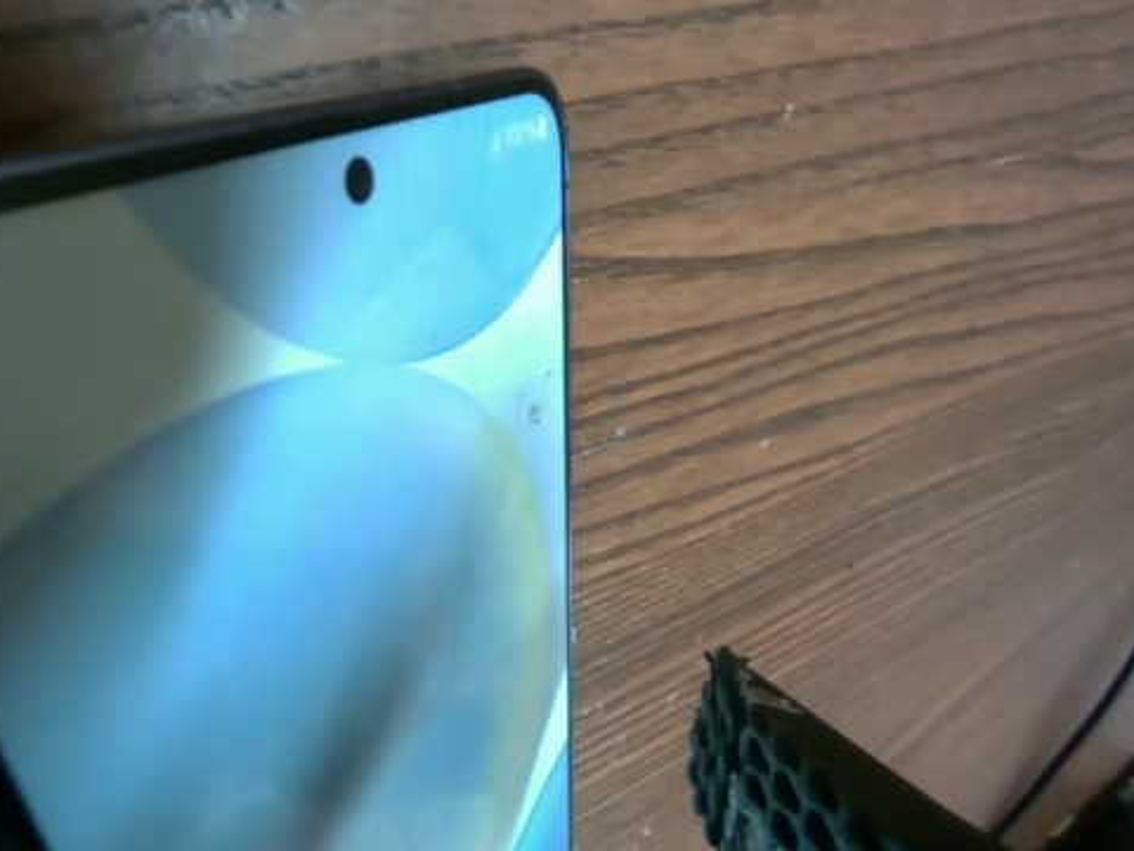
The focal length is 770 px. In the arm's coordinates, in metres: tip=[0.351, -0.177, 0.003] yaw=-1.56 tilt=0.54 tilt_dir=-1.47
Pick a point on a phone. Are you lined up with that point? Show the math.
Phone: at (161, 369)
Where the gripper would land: (444, 667)
Error right in the picture ≈ -0.029 m
Error up in the picture ≈ 0.046 m
Picture right, in the arm's axes = (cos(yaw), sin(yaw)) = (cos(-1.56), sin(-1.56)) = (0.011, -1.000)
Picture up, in the arm's axes = (-sin(yaw), cos(yaw)) = (1.000, 0.011)
Move = error right × picture right + error up × picture up = -0.029 × (0.011, -1.000) + 0.046 × (1.000, 0.011) = (0.046, 0.030) m
New position = tip + move = (0.351, -0.177) + (0.046, 0.030) = (0.397, -0.147) m
Distance to move = √(0.046² + 0.030²) = 0.055 m
Lined up (within 0.02 m)? 0.055 ≥ 0.02, so no
